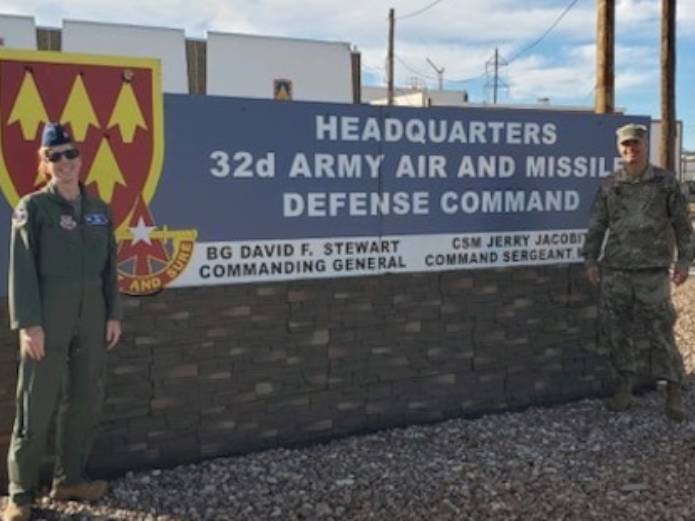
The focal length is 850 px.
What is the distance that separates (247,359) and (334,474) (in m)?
0.77

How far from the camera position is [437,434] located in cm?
498

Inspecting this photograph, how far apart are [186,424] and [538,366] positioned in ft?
7.58

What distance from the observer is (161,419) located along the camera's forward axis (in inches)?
173

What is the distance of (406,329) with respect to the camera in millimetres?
5040

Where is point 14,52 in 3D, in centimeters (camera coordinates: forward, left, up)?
(397, 152, 95)

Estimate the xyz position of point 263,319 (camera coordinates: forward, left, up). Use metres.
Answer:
(4.62, 0.45, -0.32)

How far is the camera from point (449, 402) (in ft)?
17.1

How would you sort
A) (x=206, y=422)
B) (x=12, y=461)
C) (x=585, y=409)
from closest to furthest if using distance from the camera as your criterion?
(x=12, y=461) → (x=206, y=422) → (x=585, y=409)

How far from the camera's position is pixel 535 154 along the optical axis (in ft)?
17.5

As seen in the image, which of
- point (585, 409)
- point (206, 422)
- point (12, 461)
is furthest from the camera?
point (585, 409)

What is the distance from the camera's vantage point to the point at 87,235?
3.70 meters

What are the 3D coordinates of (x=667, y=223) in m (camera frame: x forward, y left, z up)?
(5.18, -1.97, 0.23)

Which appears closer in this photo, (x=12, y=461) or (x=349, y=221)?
(x=12, y=461)

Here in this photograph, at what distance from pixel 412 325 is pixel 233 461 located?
1307 mm

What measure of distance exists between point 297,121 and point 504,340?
1.94 m

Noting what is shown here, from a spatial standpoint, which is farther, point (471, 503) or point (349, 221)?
point (349, 221)

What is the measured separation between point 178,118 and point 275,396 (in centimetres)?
157

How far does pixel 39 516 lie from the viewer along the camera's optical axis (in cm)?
383

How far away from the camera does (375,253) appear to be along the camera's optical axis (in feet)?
16.1

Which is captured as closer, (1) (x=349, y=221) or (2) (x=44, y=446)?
(2) (x=44, y=446)

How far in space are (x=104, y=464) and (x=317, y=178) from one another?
184 centimetres

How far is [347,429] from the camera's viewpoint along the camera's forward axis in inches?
194
